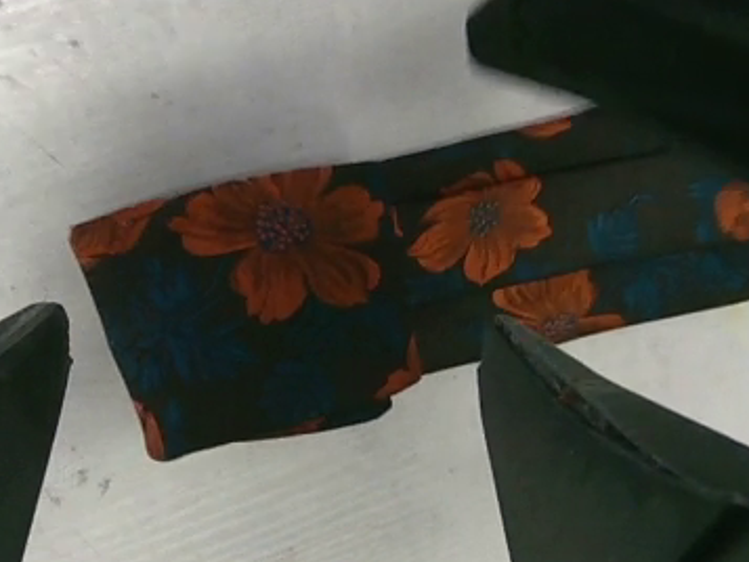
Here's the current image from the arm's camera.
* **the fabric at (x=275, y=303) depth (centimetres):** 20.0
